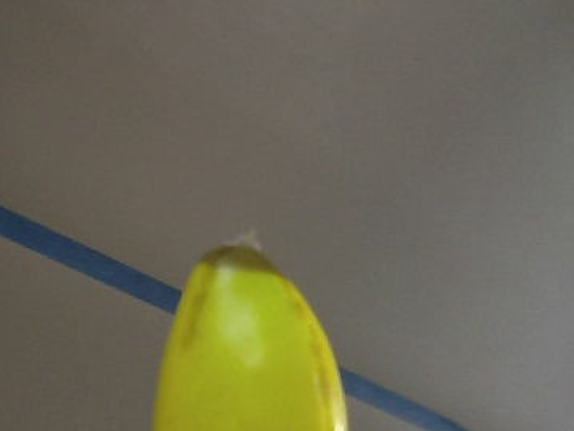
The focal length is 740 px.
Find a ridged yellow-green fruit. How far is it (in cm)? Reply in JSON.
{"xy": [250, 428], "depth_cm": 14.6}
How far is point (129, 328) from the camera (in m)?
0.291
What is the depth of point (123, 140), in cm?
29.3
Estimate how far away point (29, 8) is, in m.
0.279
